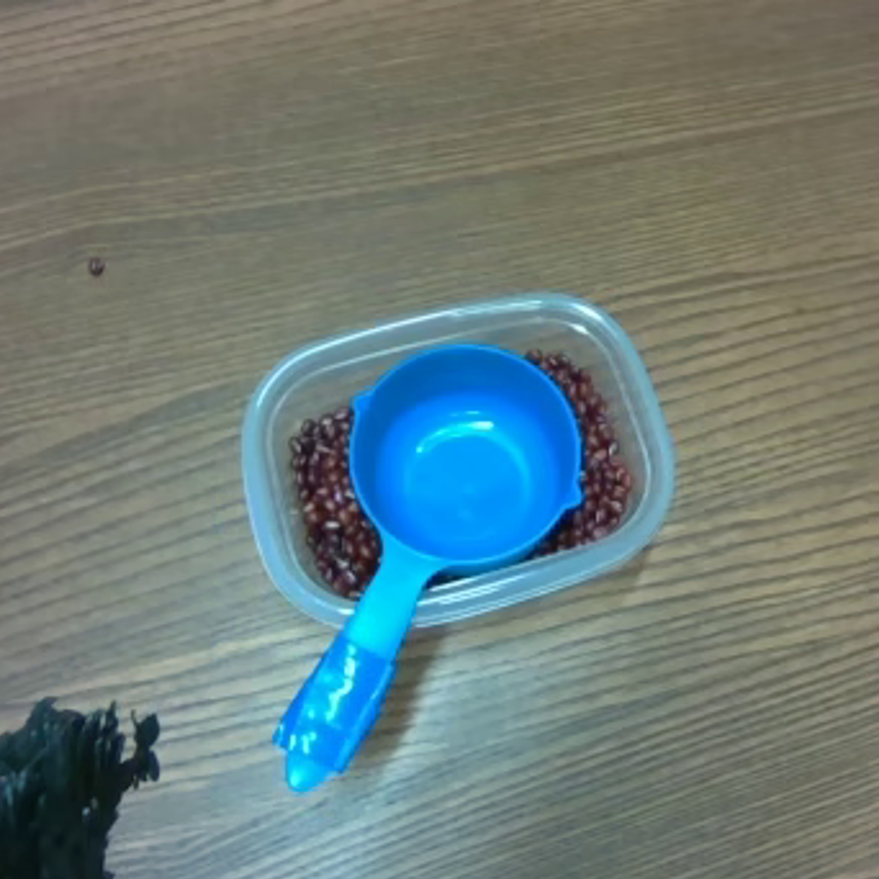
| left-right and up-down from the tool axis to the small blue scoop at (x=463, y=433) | Left 0.03 m, then down 0.07 m. |
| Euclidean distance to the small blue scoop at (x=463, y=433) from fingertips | 0.27 m. |
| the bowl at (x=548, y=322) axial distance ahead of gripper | 0.26 m. |
